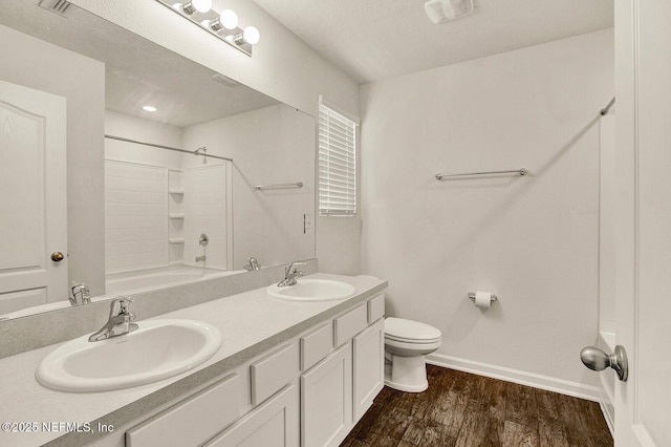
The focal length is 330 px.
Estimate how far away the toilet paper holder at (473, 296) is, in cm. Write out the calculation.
Edges: (467, 295), (497, 298)
True span ≈ 23.1 cm
Apparent span = √((497 − 467)² + (298 − 295)²) = 30 px
Distance = focal length × true span ÷ apparent span = 330 × 23.1 ÷ 30 = 254.1 cm
